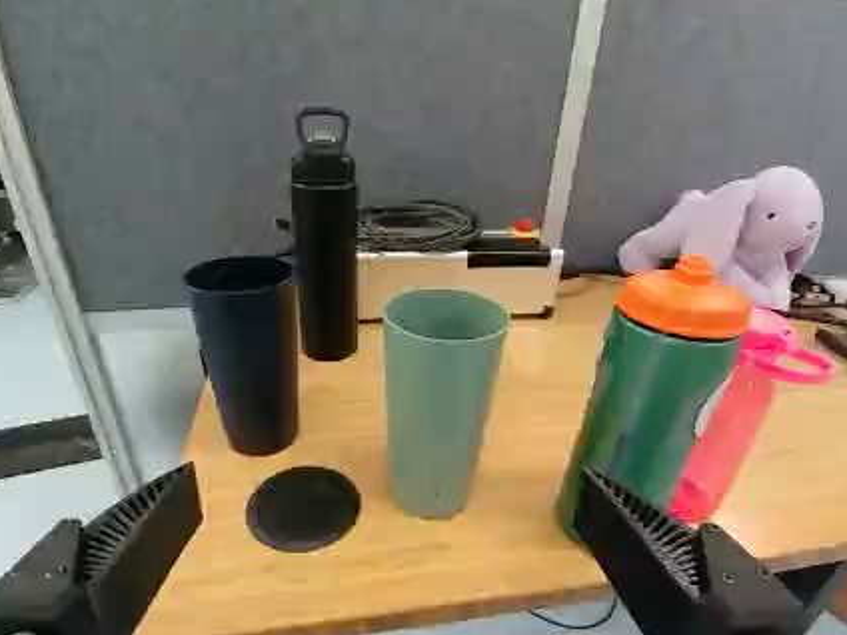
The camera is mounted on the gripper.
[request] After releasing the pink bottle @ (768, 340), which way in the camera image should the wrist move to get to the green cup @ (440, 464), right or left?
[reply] left
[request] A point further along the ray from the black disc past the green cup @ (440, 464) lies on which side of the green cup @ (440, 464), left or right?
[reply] right
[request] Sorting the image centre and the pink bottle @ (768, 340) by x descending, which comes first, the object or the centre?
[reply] the object
